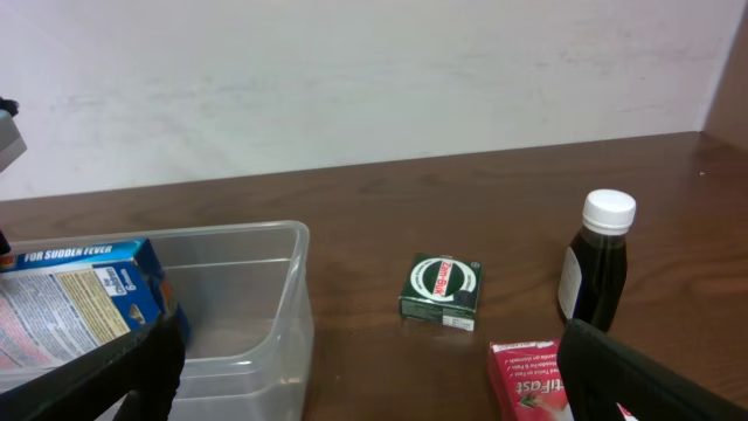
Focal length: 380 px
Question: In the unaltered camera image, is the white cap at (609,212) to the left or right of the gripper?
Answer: right

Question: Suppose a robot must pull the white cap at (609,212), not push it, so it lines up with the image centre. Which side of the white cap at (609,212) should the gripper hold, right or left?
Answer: left

